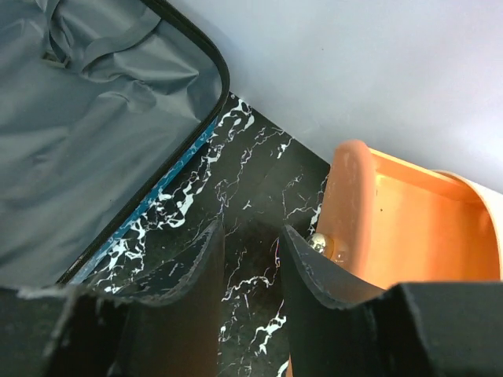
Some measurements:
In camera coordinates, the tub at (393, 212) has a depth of 10.5 in.
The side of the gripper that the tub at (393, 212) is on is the right.
